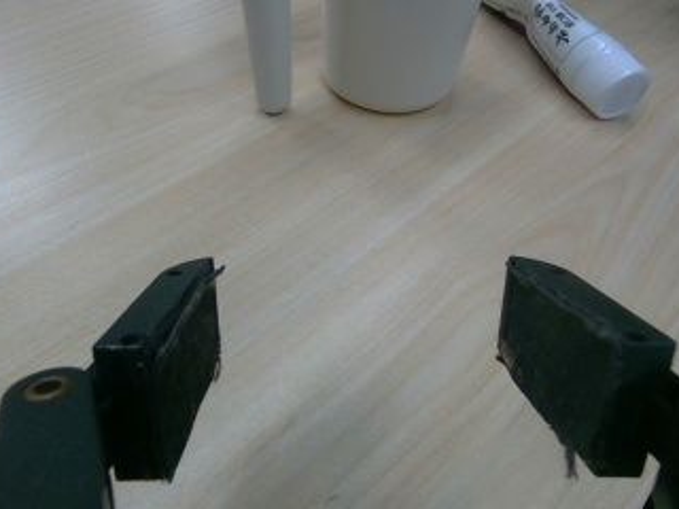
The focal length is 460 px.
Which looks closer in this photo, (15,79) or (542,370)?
(542,370)

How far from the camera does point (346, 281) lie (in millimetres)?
166

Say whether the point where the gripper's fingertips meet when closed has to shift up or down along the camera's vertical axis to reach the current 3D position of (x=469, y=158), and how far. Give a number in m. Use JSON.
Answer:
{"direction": "up", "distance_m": 0.051}

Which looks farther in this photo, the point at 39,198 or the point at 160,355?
the point at 39,198

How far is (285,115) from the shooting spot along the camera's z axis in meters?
0.225

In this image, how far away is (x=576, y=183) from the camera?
0.682 feet

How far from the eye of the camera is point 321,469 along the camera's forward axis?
0.125 m

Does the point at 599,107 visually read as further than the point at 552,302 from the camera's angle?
Yes

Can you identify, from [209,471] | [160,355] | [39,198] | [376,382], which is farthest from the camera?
[39,198]

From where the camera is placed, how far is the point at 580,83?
0.762 ft

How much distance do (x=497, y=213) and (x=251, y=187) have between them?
10.3 centimetres

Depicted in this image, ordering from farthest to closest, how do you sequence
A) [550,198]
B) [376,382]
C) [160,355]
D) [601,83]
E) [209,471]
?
1. [601,83]
2. [550,198]
3. [376,382]
4. [209,471]
5. [160,355]

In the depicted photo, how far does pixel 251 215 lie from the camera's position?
7.18 inches

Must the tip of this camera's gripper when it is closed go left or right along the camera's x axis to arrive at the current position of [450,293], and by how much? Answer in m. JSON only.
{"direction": "right", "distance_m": 0.033}

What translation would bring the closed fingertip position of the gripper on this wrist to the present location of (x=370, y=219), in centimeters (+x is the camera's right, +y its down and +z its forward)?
(0.6, -2.0, 7.2)

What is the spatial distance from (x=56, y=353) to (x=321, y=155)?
0.130 meters

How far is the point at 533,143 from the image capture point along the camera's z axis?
22.4 cm

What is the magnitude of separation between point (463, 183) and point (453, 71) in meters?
0.059

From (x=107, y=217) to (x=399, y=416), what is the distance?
0.433 feet

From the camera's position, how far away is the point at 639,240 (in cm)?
18.9

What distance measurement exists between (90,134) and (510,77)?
0.223 meters

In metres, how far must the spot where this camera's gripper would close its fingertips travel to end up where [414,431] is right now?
0.052

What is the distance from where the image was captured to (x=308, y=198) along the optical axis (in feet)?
0.625

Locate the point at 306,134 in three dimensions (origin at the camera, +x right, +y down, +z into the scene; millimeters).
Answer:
(-16, -57, 217)

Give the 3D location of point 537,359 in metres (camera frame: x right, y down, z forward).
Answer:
(0.037, 0.020, 0.087)

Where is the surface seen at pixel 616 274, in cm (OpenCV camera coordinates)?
(10.4, 0.8, 17.6)

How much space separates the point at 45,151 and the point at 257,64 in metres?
0.102
